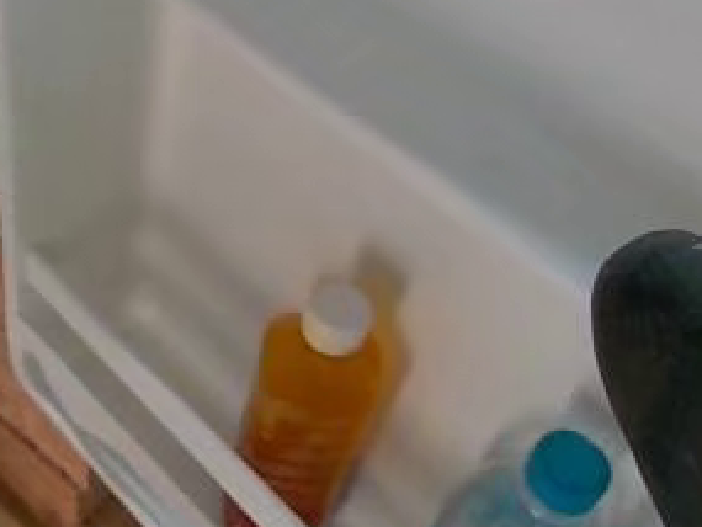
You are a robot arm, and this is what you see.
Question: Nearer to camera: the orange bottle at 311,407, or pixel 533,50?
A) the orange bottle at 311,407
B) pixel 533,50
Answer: B

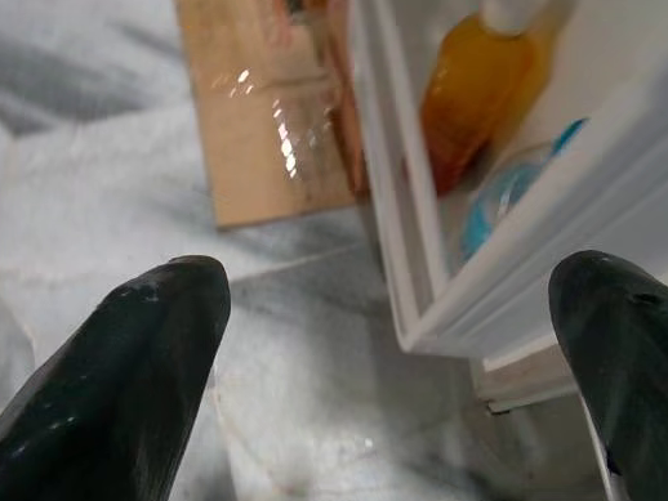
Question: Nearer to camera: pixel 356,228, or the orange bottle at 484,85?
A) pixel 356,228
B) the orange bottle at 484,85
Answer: B

